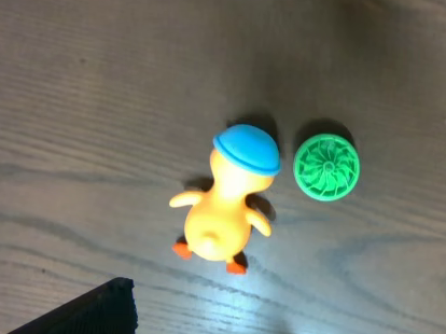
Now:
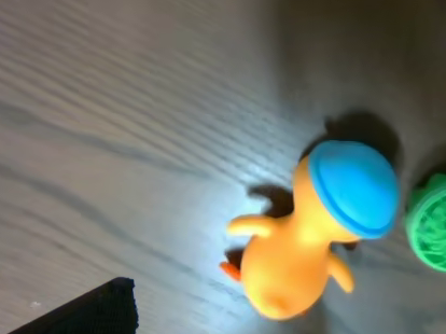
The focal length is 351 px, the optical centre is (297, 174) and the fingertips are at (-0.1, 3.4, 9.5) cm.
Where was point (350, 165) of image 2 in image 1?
[240, 133]
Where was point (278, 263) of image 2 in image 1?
[208, 214]
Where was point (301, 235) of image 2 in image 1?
[221, 192]
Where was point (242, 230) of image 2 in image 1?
[180, 200]
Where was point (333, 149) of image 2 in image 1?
[228, 129]
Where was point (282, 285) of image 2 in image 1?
[213, 225]
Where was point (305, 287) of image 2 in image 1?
[231, 226]
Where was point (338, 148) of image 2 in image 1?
[232, 128]
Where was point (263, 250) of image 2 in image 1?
[197, 211]
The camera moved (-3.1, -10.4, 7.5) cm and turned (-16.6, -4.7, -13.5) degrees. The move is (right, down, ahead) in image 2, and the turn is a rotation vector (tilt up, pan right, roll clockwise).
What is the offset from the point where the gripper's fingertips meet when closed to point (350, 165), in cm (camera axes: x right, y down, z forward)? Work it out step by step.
Match in image 1: (240, 133)
Lens distortion: small
Without the rotation = (240, 133) rotated by (16.6, 4.7, 13.5) degrees = (290, 15)
Shift in y = 15 - 165 = -150 px
Pixels from centre = 15 - 174 = -159 px
Depth = (focal length × move down - pixels from centre × move ahead) / shift = (351 × (-10.4) - (-159) × 7.5) / (-150) = (-3650.4 - (-1192.5)) / (-150) = -2457.9 / (-150) = 16.4 cm
Right of the camera = (x - centre x) × depth / focal length = (350 - 297) × 16.4 / 351 = 2.5 cm
Down from the camera = (y - centre y) × depth / focal length = (165 - 174) × 16.4 / 351 = -0.4 cm
Offset = (right, down, depth) - fingertips = (2.5, -0.4, 16.4) - (-0.1, 3.4, 9.5) = (2.6, -3.8, 6.9) cm
Would the fingertips close on that exact spot? no
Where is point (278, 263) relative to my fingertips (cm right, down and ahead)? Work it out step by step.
Match in image 1: (208, 214)
Lens distortion: small
Without the rotation = (208, 214) rotated by (16.6, 4.7, 13.5) degrees = (242, 94)
Shift in y = 94 - 263 = -169 px
Pixels from centre = 94 - 174 = -80 px
Depth = (focal length × move down - pixels from centre × move ahead) / shift = (351 × (-10.4) - (-80) × 7.5) / (-169) = (-3650.4 - (-600)) / (-169) = -3050.4 / (-169) = 18.0 cm
Right of the camera = (x - centre x) × depth / focal length = (278 - 297) × 18.0 / 351 = -1.0 cm
Down from the camera = (y - centre y) × depth / focal length = (263 - 174) × 18.0 / 351 = 4.6 cm
Offset = (right, down, depth) - fingertips = (-1.0, 4.6, 18.0) - (-0.1, 3.4, 9.5) = (-0.9, 1.2, 8.5) cm
Would the fingertips close on that exact spot? no
